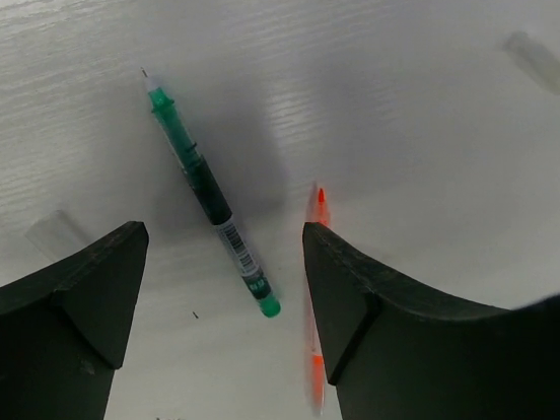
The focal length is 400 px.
If a cursor that belongs on the orange pen at pixel (x=317, y=209) sat on the green pen at pixel (x=208, y=193) instead, which way would it be off, left or right?
left

Counting sideways only, which of the green pen at pixel (x=208, y=193) or the orange pen at pixel (x=317, y=209) sits farther from the right side of the frame?
the green pen

